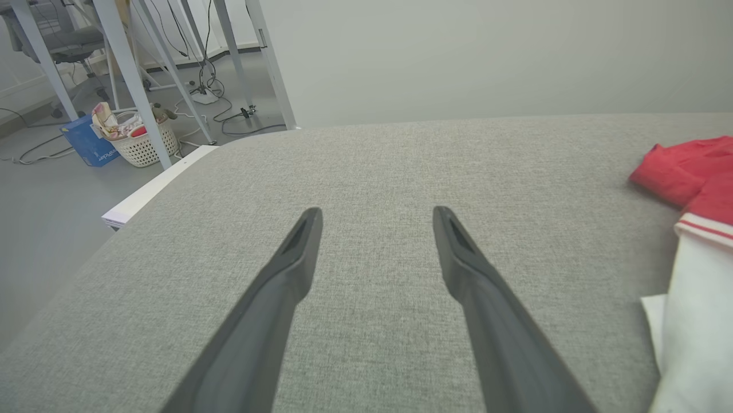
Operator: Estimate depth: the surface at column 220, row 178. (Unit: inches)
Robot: 12.4
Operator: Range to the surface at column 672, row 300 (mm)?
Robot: 140
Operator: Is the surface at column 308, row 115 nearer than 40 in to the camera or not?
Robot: yes
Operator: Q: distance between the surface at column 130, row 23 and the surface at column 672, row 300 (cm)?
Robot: 286.7
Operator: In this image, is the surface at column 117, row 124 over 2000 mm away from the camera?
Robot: no
